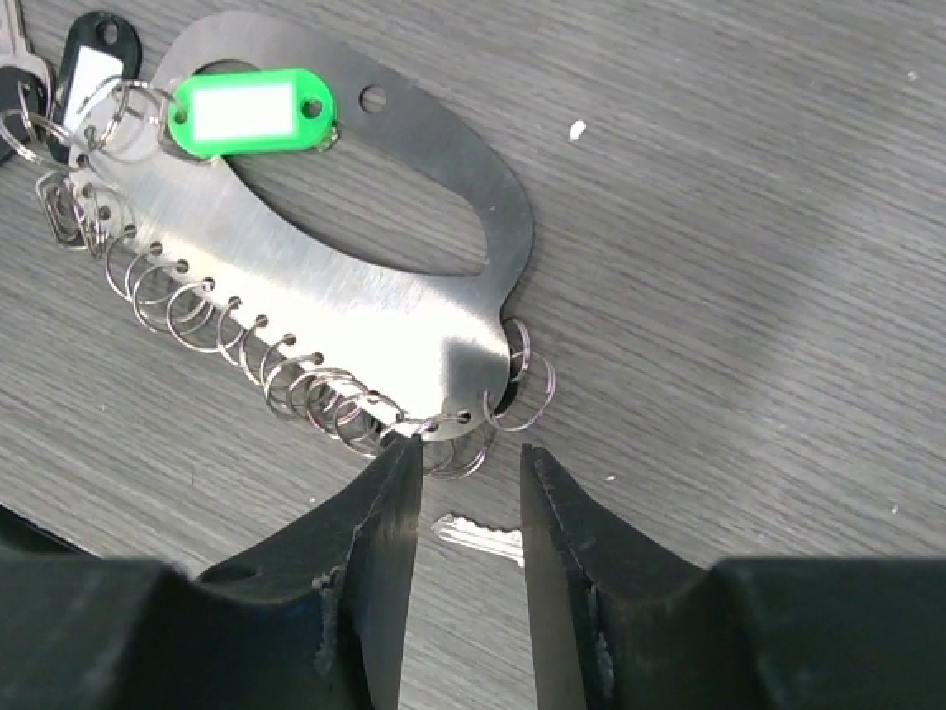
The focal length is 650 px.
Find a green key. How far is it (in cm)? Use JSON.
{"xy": [248, 111], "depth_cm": 18.1}
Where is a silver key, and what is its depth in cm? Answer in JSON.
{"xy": [12, 45], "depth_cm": 19.7}
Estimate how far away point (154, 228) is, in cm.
19.1
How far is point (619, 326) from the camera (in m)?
0.179
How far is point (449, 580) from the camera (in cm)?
20.0
